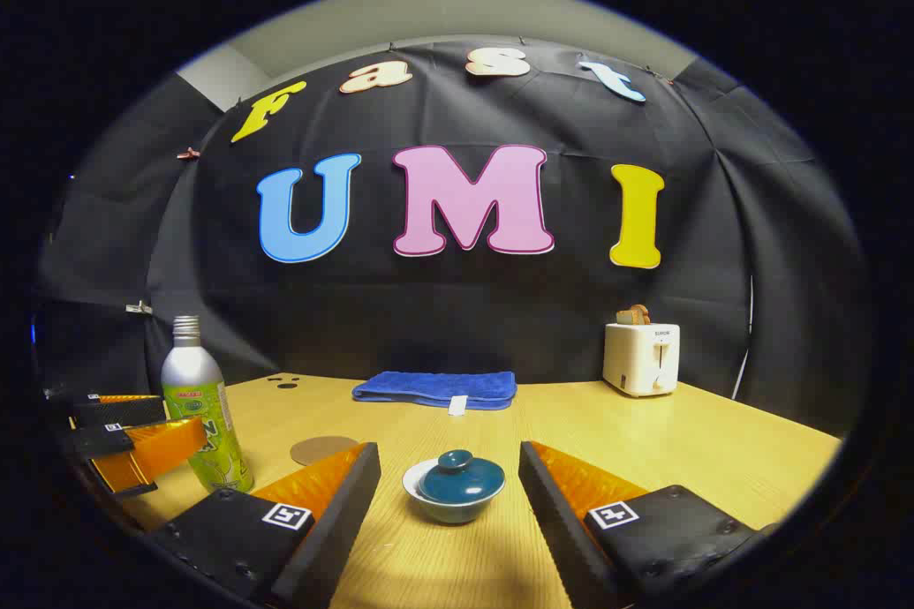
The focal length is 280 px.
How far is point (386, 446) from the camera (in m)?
0.357
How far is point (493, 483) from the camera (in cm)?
18.0
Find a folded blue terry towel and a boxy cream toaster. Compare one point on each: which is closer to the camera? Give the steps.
Folded blue terry towel: at (436, 388), depth ≈ 61.9 cm
Boxy cream toaster: at (641, 357), depth ≈ 49.6 cm
Depths: 49.6 < 61.9
Closer to the camera: boxy cream toaster
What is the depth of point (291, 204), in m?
0.684
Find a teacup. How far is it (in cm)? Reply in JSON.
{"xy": [452, 488], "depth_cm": 17.6}
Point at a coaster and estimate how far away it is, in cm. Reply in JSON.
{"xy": [321, 449], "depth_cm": 31.6}
